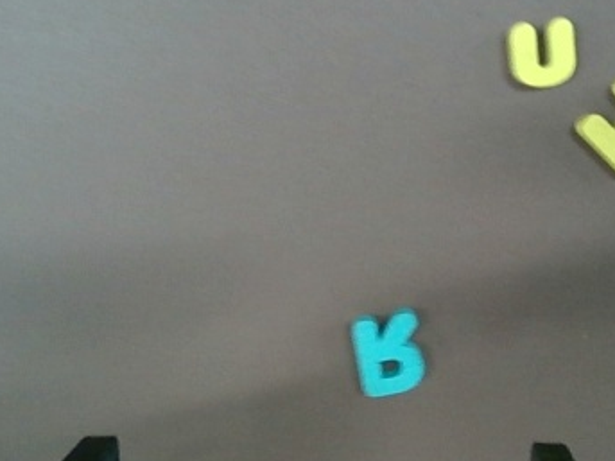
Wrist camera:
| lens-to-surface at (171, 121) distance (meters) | 0.270 |
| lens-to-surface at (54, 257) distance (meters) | 0.284 |
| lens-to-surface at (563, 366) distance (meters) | 0.290 |
